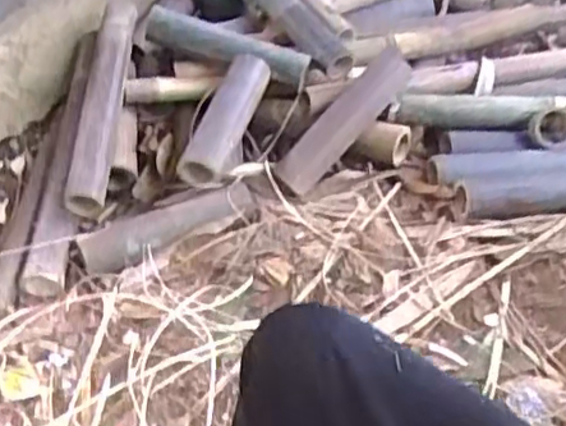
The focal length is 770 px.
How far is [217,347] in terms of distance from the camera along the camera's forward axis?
3.903ft

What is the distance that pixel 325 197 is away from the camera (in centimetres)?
147.3

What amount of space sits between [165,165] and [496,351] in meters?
0.682

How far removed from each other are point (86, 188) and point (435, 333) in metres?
0.611

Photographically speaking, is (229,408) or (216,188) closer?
(229,408)

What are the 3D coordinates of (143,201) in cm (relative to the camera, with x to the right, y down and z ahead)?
(-25.7, -2.1, 141.8)

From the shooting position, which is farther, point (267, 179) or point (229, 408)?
point (267, 179)

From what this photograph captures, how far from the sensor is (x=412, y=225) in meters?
1.432

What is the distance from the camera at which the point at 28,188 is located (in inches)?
55.85

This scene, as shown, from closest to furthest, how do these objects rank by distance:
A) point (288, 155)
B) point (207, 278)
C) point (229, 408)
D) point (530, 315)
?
point (229, 408) → point (530, 315) → point (207, 278) → point (288, 155)

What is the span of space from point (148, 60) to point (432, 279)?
2.497 ft

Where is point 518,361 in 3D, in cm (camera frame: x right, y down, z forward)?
(34.2, 21.6, 115.0)

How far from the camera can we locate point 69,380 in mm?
1169

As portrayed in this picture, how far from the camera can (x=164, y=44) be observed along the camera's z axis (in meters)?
1.613

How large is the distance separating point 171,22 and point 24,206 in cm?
48.6

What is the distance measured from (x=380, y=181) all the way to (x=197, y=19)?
0.515m

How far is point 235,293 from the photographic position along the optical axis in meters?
1.277

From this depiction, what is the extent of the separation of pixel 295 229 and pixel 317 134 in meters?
0.221

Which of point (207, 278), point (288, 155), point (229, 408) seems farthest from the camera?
point (288, 155)

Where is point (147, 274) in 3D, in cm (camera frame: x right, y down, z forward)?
(-23.3, 10.6, 132.0)

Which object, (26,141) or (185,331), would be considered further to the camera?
(26,141)

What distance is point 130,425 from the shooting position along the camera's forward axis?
3.548 feet

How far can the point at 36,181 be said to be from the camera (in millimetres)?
1425
